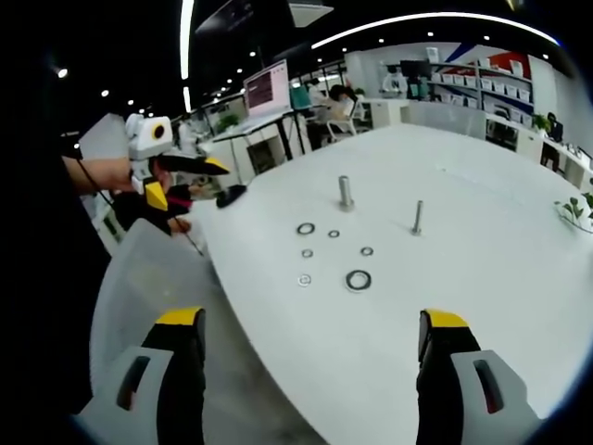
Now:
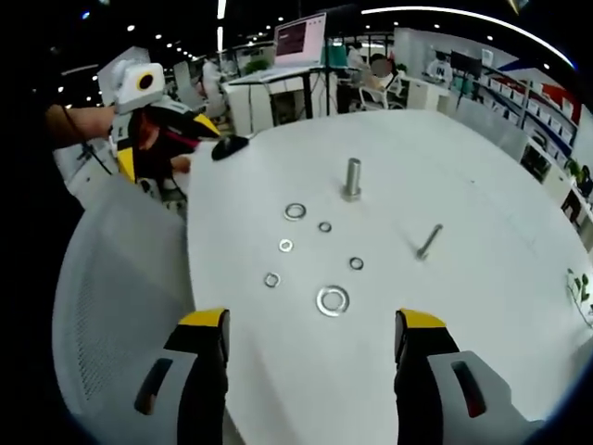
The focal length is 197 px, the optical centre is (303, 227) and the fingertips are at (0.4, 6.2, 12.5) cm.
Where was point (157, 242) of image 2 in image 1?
[191, 276]
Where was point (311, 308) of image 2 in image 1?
[342, 290]
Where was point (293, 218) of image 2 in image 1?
[305, 234]
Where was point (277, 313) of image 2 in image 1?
[315, 303]
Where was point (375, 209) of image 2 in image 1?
[369, 211]
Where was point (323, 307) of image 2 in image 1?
[351, 288]
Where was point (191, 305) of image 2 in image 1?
[238, 327]
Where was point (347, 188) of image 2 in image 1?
[343, 201]
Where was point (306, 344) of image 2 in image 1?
[346, 319]
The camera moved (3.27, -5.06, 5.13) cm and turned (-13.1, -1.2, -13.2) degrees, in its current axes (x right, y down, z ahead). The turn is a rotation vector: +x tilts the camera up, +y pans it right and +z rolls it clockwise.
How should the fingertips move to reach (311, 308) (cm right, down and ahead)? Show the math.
Match in image 1: (342, 290)
Lens distortion: small
Without the rotation = (342, 290) rotated by (13.1, 1.2, 13.2) degrees = (335, 251)
Disparity in y = 251 - 308 = -57 px
Pixels from centre = 251 - 227 = 24 px
Depth = (focal length · move down - pixels from centre · move ahead) / disparity = (197 · (-5.06) - 24 · 5.13) / (-57) = (-996.82 - 123.12) / (-57) = -1119.94 / (-57) = 19.6 cm
Right of the camera ≈ 0.9 cm
Down from the camera ≈ 8.5 cm
Offset = (right, down, depth) - fingertips = (0.9, 8.5, 19.6) - (0.4, 6.2, 12.5) = (0.5, 2.3, 7.1) cm
Between the fingers? no
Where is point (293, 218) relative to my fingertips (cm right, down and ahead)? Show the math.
Match in image 1: (305, 234)
Lens distortion: small
Without the rotation = (305, 234) rotated by (13.1, 1.2, 13.2) degrees = (313, 190)
Disparity in y = 190 - 218 = -28 px
Pixels from centre = 190 - 227 = -37 px
Depth = (focal length · move down - pixels from centre · move ahead) / disparity = (197 · (-5.06) - (-37) · 5.13) / (-28) = (-996.82 - (-189.81)) / (-28) = -807.01 / (-28) = 28.8 cm
Right of the camera = (x - centre x) · depth / focal length = (293 - 303) · 28.8 / 197 = -1.5 cm
Down from the camera = (y - centre y) · depth / focal length = (218 - 227) · 28.8 / 197 = -1.3 cm
Offset = (right, down, depth) - fingertips = (-1.5, -1.3, 28.8) - (0.4, 6.2, 12.5) = (-1.9, -7.5, 16.3) cm
Between the fingers? no
